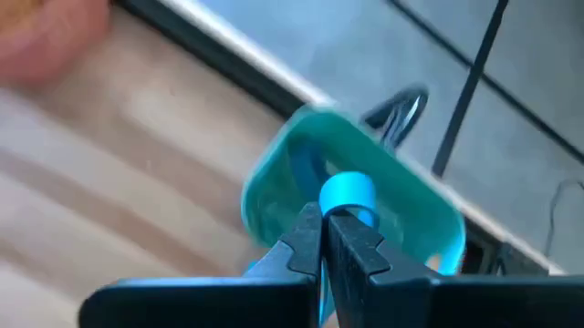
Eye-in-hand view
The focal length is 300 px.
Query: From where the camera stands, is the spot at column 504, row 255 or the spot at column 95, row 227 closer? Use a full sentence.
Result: Looking at the spot at column 504, row 255 and the spot at column 95, row 227, the camera sits closer to the spot at column 95, row 227.
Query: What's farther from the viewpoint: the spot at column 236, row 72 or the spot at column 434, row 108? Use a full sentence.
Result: Of the spot at column 236, row 72 and the spot at column 434, row 108, the one sitting further away is the spot at column 434, row 108.
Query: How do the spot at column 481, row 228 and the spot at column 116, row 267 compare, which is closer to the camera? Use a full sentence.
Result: Measured from the camera, the closer of the spot at column 481, row 228 and the spot at column 116, row 267 is the spot at column 116, row 267.
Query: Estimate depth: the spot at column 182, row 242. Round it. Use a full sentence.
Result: The spot at column 182, row 242 is at a depth of 8 in.
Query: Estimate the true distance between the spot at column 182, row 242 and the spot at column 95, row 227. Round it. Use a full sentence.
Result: The estimated distance from the spot at column 95, row 227 to the spot at column 182, row 242 is 2 in.
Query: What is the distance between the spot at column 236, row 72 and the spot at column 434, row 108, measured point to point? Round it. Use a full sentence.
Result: The segment joining the spot at column 236, row 72 and the spot at column 434, row 108 has a length of 57 in.
